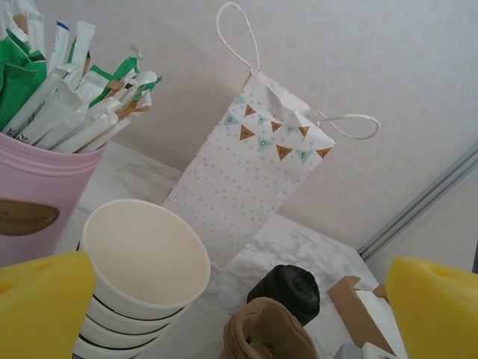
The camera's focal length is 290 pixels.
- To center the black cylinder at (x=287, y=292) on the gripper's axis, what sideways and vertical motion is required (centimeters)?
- The sideways and vertical offset from the gripper's axis to the black cylinder at (x=287, y=292) is 6.4 centimeters to the right and 26.2 centimeters down.
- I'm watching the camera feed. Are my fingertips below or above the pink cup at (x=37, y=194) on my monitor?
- In the picture, the fingertips are below the pink cup at (x=37, y=194).
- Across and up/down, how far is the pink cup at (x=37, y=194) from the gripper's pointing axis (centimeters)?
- Aligning the claw with the pink cup at (x=37, y=194) in the gripper's own frame takes 16.0 centimeters to the left and 5.1 centimeters down.
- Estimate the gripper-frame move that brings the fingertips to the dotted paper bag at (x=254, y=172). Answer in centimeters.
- Move the gripper 1.3 centimeters to the right, 8.2 centimeters down and 21.8 centimeters forward.
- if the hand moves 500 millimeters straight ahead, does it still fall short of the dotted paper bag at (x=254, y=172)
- no
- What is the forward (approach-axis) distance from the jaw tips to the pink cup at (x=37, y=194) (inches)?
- 4.7 inches along the approach axis.
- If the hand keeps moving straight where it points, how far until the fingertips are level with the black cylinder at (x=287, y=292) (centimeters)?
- Looks like 20.5 centimeters.
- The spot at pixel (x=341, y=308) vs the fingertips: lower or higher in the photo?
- In the photo, the spot at pixel (x=341, y=308) appears lower than the fingertips.
